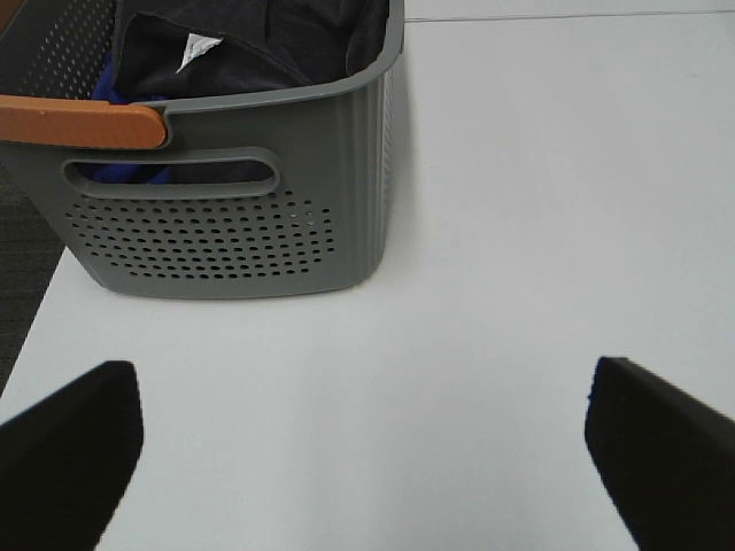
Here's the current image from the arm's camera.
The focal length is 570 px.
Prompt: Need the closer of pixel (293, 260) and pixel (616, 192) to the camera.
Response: It looks like pixel (293, 260) is nearer.

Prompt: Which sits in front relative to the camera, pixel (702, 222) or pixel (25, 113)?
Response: Pixel (25, 113) is closer.

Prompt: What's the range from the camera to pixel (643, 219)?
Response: That's 470 mm.

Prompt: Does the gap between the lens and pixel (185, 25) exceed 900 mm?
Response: Nope

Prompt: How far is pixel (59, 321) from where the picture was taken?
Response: Approximately 427 mm.

